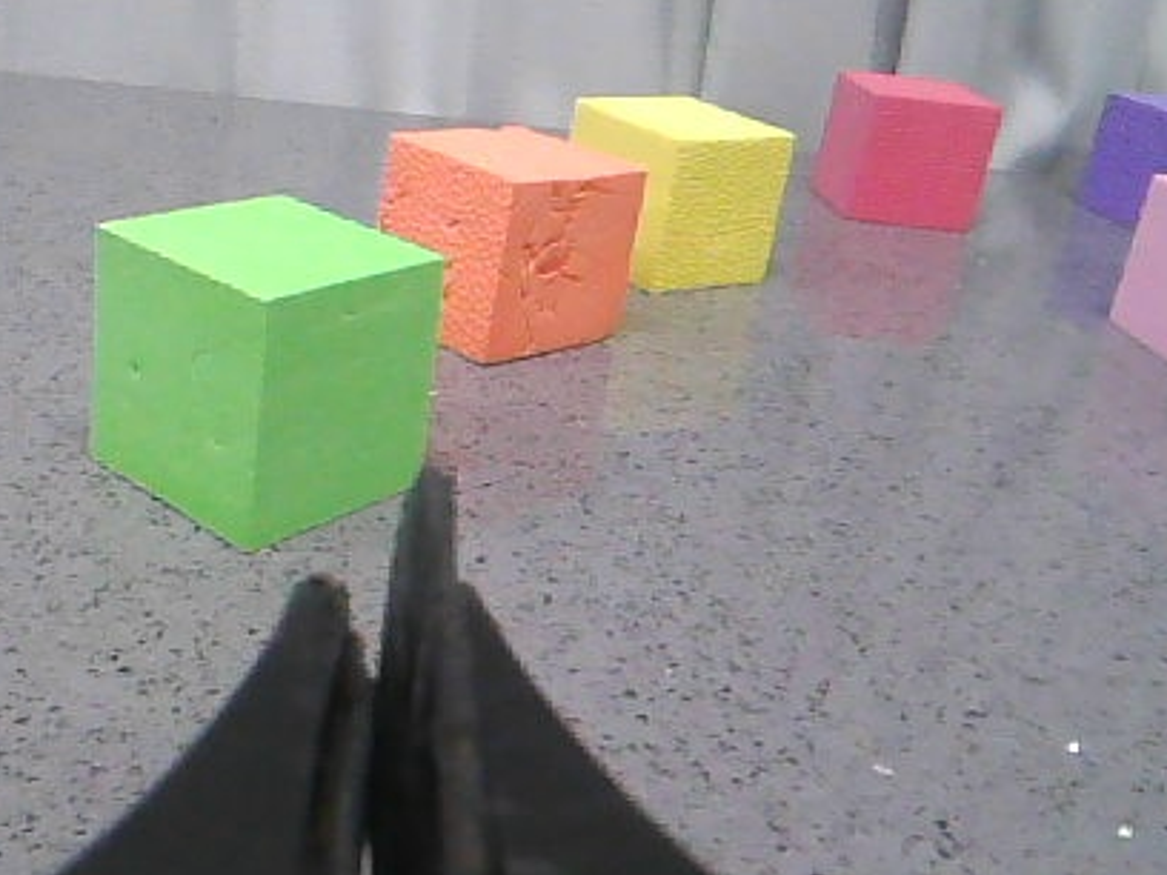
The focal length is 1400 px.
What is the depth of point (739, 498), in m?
0.373
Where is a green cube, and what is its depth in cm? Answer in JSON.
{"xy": [267, 327], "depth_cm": 29.9}
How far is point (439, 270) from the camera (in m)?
0.336
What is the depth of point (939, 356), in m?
0.498
